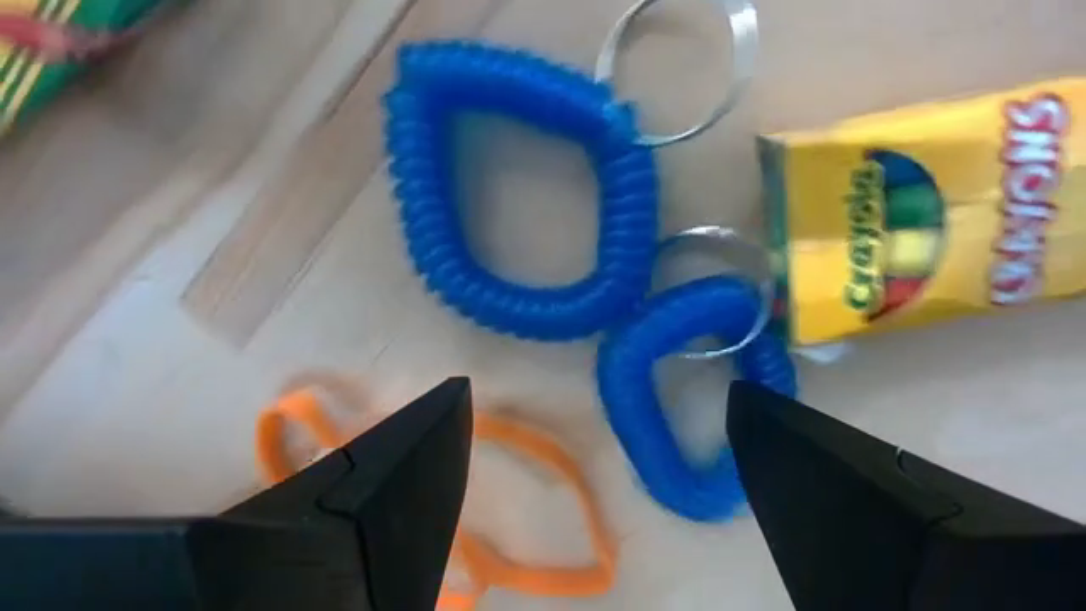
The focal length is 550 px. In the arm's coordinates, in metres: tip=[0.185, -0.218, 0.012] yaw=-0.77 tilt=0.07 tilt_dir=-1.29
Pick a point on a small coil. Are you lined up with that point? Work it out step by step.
Small coil: pixel (681, 408)
Spot straight below the gripper: (596, 404)
Offset right in the image ≈ 0.022 m
Offset up in the image ≈ -0.010 m
Image right, in the arm's axes = (cos(yaw), sin(yaw)) = (cos(-0.77), sin(-0.77)) = (0.718, -0.696)
Image up, in the arm's axes = (-sin(yaw), cos(yaw)) = (0.696, 0.718)
Move = offset right × image right + offset up × image up = 0.022 × (0.718, -0.696) + (-0.010) × (0.696, 0.718) = (0.009, -0.022) m
New position = tip + move = (0.185, -0.218) + (0.009, -0.022) = (0.194, -0.240) m
Length of the move = √(0.009² + (-0.022)²) = 0.024 m
Lined up (within 0.02 m)? 0.024 ≥ 0.02, so no
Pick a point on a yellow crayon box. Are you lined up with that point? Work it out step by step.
Yellow crayon box: pixel (925, 221)
Spot straight below the gripper: (596, 404)
Offset right in the image ≈ 0.054 m
Offset up in the image ≈ 0.037 m
Image right, in the arm's axes = (cos(yaw), sin(yaw)) = (cos(-0.77), sin(-0.77)) = (0.718, -0.696)
Image up, in the arm's axes = (-sin(yaw), cos(yaw)) = (0.696, 0.718)
Move = offset right × image right + offset up × image up = 0.054 × (0.718, -0.696) + 0.037 × (0.696, 0.718) = (0.065, -0.011) m
New position = tip + move = (0.185, -0.218) + (0.065, -0.011) = (0.250, -0.229) m
Length of the move = √(0.065² + (-0.011)²) = 0.066 m
Lined up (within 0.02 m)? 0.066 ≥ 0.02, so no
